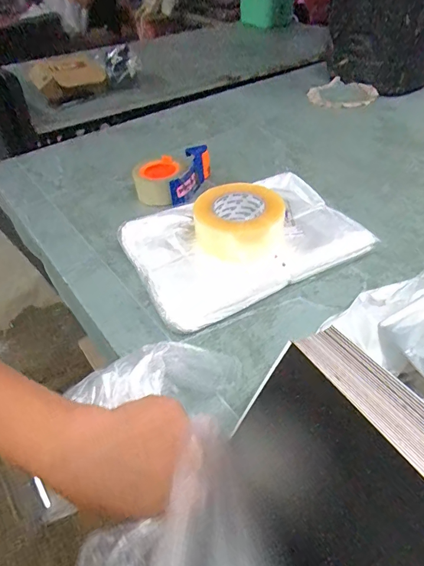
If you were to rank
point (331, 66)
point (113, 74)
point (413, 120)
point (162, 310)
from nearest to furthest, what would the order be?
point (162, 310) → point (413, 120) → point (331, 66) → point (113, 74)

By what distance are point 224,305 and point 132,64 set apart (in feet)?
5.133

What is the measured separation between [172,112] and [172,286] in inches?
28.23

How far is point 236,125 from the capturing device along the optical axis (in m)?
1.015

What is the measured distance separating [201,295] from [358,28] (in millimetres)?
1051

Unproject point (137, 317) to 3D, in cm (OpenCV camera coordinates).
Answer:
(-10.7, 5.0, 56.5)

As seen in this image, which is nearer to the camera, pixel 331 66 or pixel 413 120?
pixel 413 120

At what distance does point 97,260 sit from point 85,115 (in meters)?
1.317

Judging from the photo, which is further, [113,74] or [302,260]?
[113,74]

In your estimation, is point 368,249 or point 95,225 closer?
point 368,249

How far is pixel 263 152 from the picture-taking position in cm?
87.7

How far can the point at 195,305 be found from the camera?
51.7 cm

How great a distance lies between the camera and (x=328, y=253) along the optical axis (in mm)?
584

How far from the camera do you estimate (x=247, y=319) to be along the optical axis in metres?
0.525

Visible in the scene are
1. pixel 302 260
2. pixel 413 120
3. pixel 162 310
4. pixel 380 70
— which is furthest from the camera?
pixel 380 70

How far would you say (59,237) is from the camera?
2.376ft

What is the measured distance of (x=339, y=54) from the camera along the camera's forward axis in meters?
1.188

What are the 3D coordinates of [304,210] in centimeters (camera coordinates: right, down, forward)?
(15.5, -12.2, 65.3)

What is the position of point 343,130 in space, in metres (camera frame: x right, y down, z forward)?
(0.330, -0.383, 0.979)

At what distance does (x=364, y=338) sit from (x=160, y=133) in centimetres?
76.4

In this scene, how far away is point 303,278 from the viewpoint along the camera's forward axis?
556 mm

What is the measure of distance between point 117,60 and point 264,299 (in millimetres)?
1772

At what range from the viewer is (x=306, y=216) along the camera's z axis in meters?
0.641
